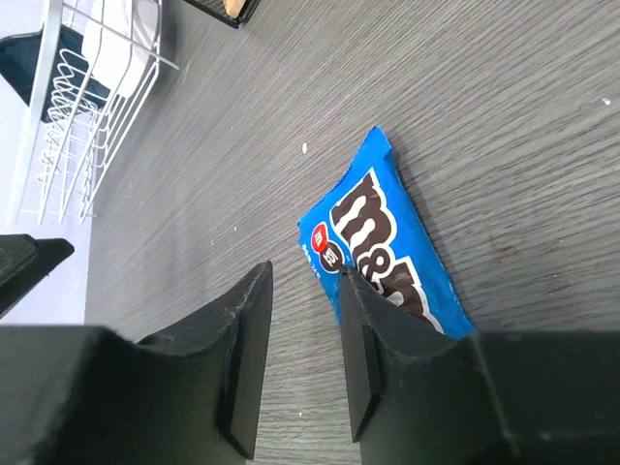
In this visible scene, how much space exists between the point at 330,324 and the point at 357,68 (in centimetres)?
12.1

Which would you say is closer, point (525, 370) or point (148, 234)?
point (525, 370)

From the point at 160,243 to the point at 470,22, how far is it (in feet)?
1.050

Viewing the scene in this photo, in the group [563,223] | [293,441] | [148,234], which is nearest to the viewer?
[563,223]

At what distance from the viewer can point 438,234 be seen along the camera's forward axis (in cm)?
13.6

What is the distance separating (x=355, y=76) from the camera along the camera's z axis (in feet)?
0.598

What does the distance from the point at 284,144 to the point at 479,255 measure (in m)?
0.135

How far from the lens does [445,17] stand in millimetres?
146

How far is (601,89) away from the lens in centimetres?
10.3

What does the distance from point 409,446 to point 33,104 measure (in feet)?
1.449

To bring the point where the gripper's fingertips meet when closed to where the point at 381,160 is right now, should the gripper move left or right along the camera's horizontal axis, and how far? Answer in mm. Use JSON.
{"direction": "right", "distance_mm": 29}

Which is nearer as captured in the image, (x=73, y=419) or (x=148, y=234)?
(x=73, y=419)

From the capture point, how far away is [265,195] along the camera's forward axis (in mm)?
230

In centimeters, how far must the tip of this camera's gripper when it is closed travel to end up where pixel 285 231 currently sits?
6.4

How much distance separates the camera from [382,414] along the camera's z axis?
6.5cm

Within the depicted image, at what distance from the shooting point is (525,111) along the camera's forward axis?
0.118 m

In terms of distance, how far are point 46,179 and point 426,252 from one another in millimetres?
759

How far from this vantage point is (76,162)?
0.715m

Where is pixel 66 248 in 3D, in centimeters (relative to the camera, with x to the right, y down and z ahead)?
(-19.0, 1.3, 29.1)

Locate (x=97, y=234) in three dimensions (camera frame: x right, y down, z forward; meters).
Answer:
(-0.352, 0.005, 0.620)

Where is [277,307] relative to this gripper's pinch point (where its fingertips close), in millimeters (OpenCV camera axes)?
(-16, 23, 57)

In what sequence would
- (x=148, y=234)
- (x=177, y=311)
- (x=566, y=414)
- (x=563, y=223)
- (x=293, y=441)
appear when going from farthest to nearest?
(x=148, y=234)
(x=177, y=311)
(x=293, y=441)
(x=563, y=223)
(x=566, y=414)

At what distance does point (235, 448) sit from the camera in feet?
0.290

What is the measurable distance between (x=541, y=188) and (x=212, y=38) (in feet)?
1.028

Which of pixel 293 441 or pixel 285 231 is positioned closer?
pixel 293 441

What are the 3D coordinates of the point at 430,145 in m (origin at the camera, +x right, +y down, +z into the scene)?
(0.045, -0.033, 0.144)

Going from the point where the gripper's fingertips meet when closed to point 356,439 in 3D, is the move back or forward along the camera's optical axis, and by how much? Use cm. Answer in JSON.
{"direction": "back", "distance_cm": 4.5}
